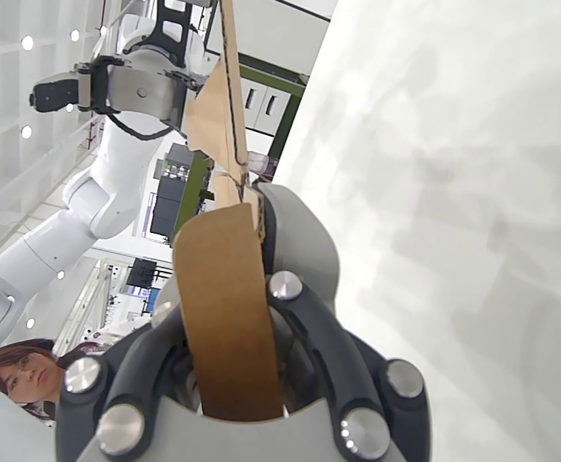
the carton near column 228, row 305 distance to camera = 0.08 m.
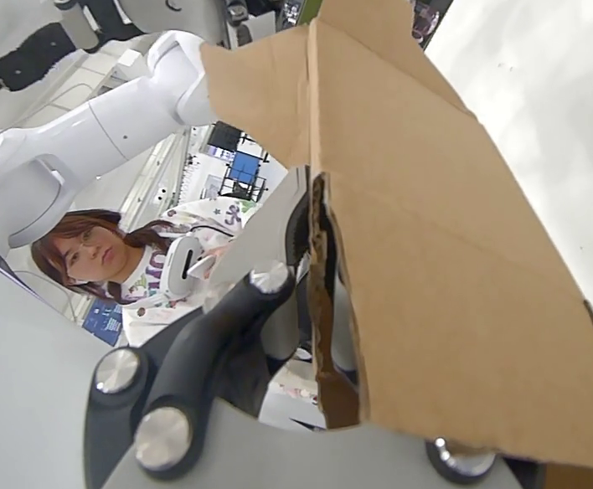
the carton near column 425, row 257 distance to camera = 0.08 m.
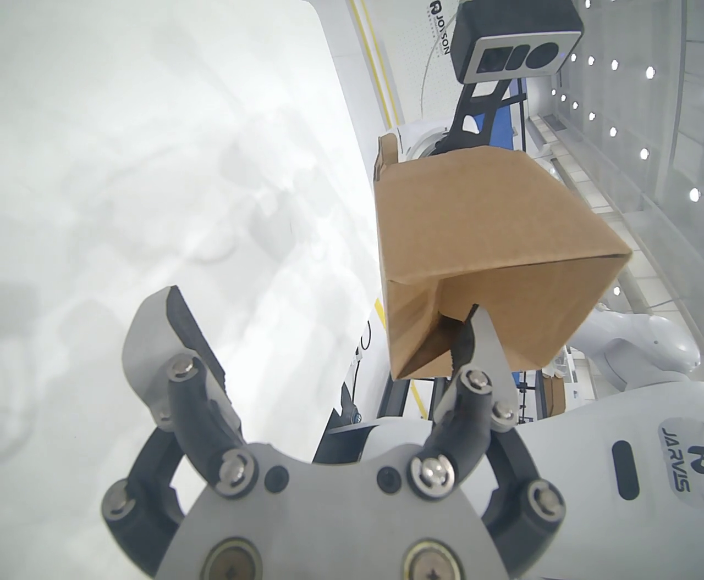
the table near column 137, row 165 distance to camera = 0.22 m.
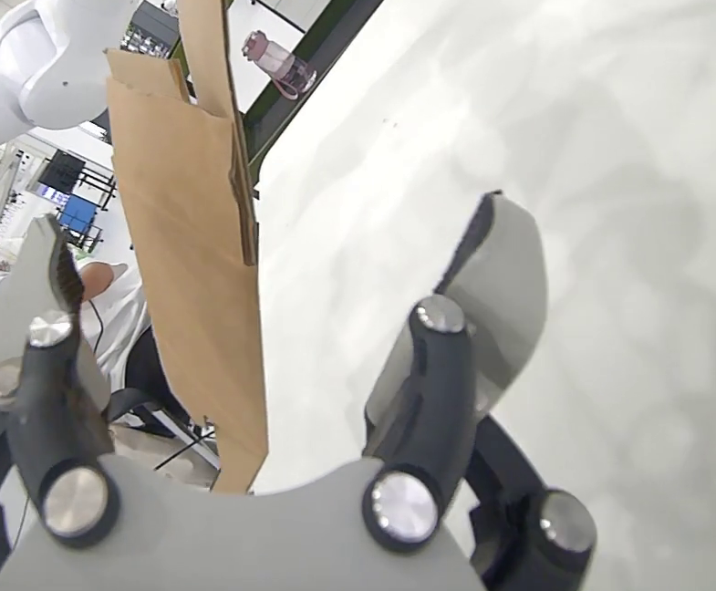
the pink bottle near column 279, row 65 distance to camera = 0.89 m.
